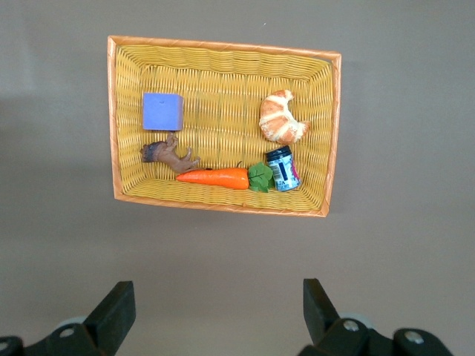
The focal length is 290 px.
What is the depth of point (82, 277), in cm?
61.3
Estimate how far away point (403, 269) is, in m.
0.60
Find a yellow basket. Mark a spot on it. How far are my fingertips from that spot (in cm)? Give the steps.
Where the fingertips would meet: at (220, 283), depth: about 16.4 cm
Yellow basket: at (223, 81), depth: about 54.3 cm
Ahead = object depth - fingertip depth = 54.3 - 16.4 = 37.9 cm
Right of the fingertips: about -1.8 cm
Down from the fingertips: about -24.6 cm
Straight-line distance = sqrt(ahead^2 + right^2 + down^2) = sqrt(37.9^2 + (-1.8)^2 + (-24.6)^2) = 45.2 cm
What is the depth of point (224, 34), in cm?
53.2
